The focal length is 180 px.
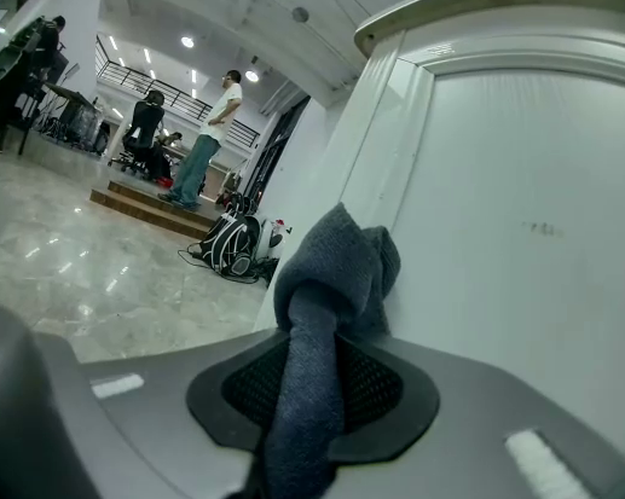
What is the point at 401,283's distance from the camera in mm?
91

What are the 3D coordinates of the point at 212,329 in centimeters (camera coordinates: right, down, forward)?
(-34.9, 28.0, 56.4)

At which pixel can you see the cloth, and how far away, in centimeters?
(330,297), 9.3 centimeters

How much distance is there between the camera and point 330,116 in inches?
93.64

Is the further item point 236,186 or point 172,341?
point 236,186

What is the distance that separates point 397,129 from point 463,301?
12.3 cm

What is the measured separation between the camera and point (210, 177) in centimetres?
509.6

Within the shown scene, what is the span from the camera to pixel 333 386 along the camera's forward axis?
0.266 ft

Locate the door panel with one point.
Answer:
[530,236]

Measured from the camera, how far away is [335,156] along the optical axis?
155 mm

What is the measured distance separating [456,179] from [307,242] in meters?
0.09

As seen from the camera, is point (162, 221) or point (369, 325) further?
point (162, 221)

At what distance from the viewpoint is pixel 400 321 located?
86 mm

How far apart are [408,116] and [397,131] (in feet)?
0.05

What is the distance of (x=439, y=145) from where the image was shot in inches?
3.51

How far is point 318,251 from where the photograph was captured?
94mm

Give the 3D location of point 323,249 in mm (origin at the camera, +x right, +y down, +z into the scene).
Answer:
(6, 0, 94)

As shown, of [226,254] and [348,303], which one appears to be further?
[226,254]

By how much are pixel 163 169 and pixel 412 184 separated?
149.35 inches
